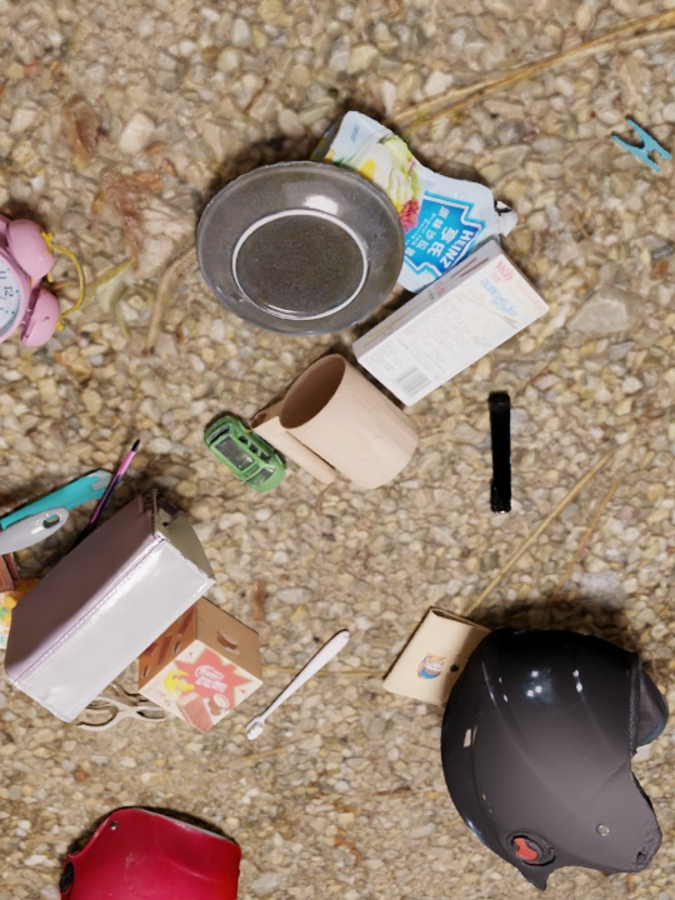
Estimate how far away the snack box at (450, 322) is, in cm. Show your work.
Opposite edges: (378, 381), (523, 274)
True span across the line of sight ≈ 16.0 cm
Span in pixels = √((523 - 378)² + (381 - 274)²) = 180 px
Focal length ≈ 1150 px
Distance from the camera = focal length · true span / span in pixels = 1150 · 16.0 / 180 = 102.2 cm
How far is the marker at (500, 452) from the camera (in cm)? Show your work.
Opposite edges: (499, 390), (501, 513)
True span across the line of sight ≈ 11.9 cm
Span in pixels = √((501 - 499)² + (513 - 390)²) = 123 px
Distance from the camera = focal length · true span / span in pixels = 1150 · 11.9 / 123 = 111.3 cm
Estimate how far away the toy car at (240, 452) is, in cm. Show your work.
Opposite edges: (209, 422), (280, 483)
True span across the line of sight ≈ 8.9 cm
Span in pixels = √((280 - 209)² + (483 - 422)²) = 94 px
Distance from the camera = focal length · true span / span in pixels = 1150 · 8.9 / 94 = 108.9 cm
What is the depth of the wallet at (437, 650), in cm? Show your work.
Opposite edges: (461, 616), (408, 698)
True span across the line of sight ≈ 10.6 cm
Span in pixels = √((461 - 408)² + (698 - 616)²) = 98 px
Distance from the camera = focal length · true span / span in pixels = 1150 · 10.6 / 98 = 124.4 cm
